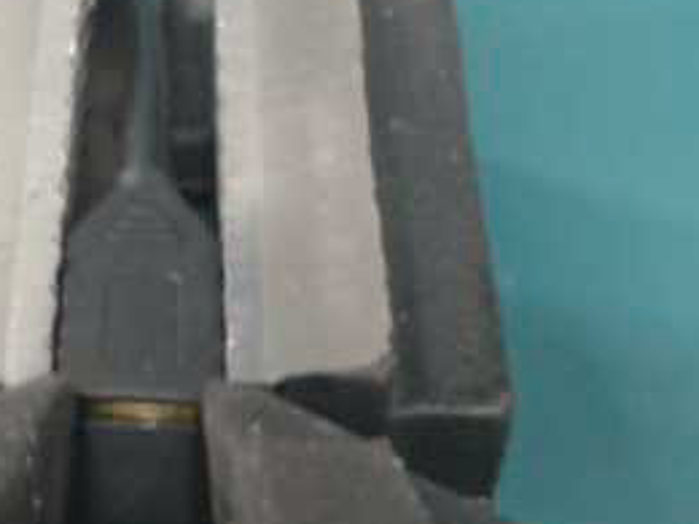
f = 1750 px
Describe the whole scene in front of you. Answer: My gripper's pale-padded jaws are on either side of a dark grey plug, whose cable runs up out of view. Below the plug is a black part, with a thin band of gold-coloured metal showing between the two. The background on the right is plain teal.
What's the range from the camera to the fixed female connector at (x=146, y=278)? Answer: Depth: 19.6 centimetres.
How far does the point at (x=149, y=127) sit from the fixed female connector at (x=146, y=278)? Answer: Best guess: 3.4 centimetres.
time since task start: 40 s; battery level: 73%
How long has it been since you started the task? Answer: 40 s
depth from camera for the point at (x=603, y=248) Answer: Estimated at 29.2 centimetres.
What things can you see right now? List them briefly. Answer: gripper jaws, grey plug with cable, black connector, teal background
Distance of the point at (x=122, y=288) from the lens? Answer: That's 19.4 centimetres.
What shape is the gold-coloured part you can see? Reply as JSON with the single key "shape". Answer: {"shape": "thin horizontal strip"}
